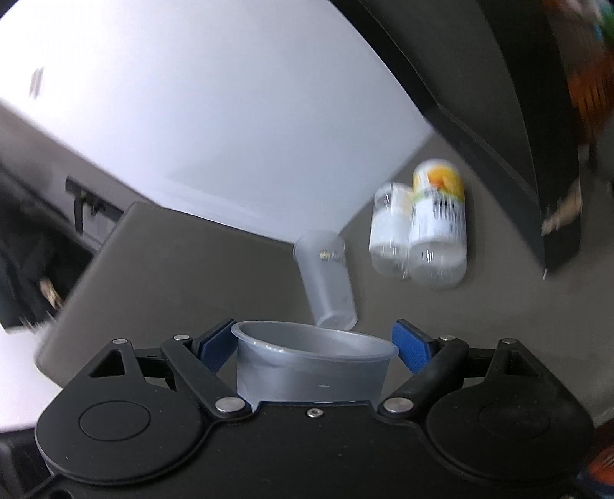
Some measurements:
Depth ordering question: the surface at (312, 152) in front of the surface at (375, 79) relative to the camera? Answer: no
Range to the surface at (400, 177) in cm? Answer: About 43.5 cm.
Depth estimate for the surface at (80, 347), please. I need it in cm. Answer: I'd estimate 25.5 cm.
Going by depth from the camera, is the surface at (291, 372) the nearer one relative to the surface at (107, 196)? Answer: yes
How far off is the surface at (400, 177) from the surface at (107, 196) in cm? Answer: Approximately 60.9 cm.
Distance of the surface at (283, 46) from the lens in cm? Answer: The depth is 33.2 cm.
